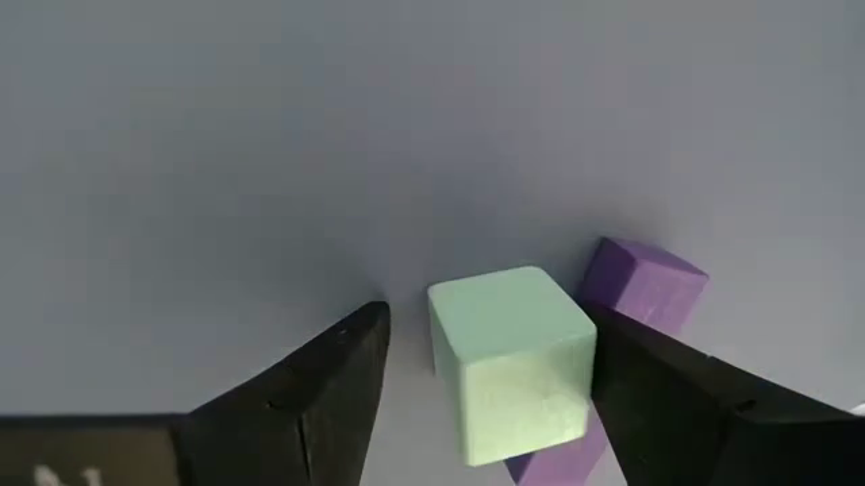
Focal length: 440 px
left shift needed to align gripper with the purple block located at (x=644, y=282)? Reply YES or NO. NO
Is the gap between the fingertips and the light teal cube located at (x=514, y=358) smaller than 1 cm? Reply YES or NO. NO
